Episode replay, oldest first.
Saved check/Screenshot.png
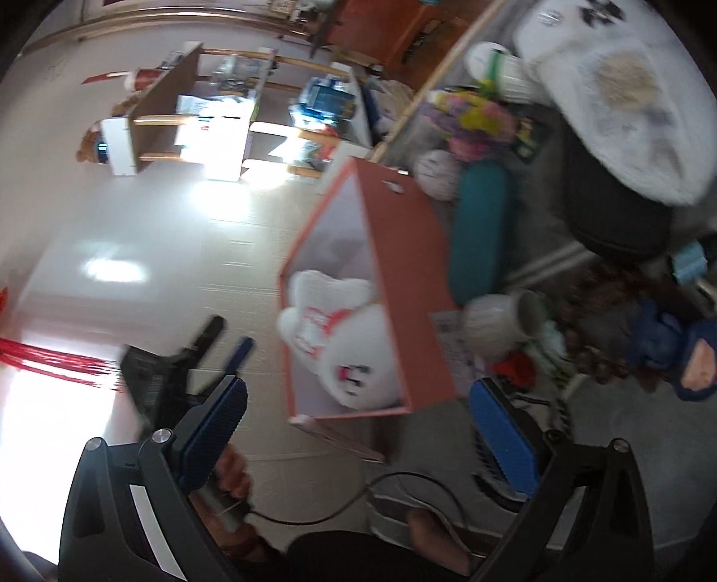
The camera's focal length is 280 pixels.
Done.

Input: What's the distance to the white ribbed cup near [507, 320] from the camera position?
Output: Approximately 20.3 cm
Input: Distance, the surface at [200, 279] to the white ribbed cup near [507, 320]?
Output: Approximately 56.8 cm
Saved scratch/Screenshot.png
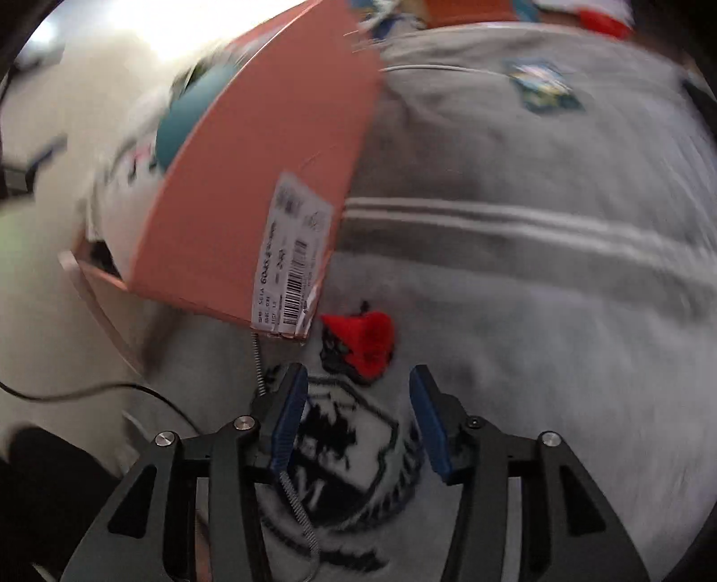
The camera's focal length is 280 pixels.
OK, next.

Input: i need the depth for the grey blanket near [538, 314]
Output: Approximately 11.5 cm
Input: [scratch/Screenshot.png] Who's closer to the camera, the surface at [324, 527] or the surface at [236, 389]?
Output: The surface at [324, 527]
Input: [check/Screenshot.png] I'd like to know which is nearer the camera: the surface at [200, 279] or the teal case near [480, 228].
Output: The teal case near [480, 228]
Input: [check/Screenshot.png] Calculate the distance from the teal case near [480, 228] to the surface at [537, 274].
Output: Approximately 7.5 cm
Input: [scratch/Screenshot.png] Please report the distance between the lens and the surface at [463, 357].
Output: Approximately 12.9 cm
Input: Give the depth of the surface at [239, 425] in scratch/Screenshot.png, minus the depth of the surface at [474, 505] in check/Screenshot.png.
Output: -16.3 cm
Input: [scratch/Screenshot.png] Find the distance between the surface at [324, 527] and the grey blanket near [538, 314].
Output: Approximately 17.6 cm
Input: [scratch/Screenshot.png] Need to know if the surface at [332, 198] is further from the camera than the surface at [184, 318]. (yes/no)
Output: No
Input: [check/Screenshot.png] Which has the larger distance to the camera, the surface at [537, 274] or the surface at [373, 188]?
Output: The surface at [373, 188]
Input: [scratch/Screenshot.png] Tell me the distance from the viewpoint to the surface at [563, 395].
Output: Approximately 9.6 cm
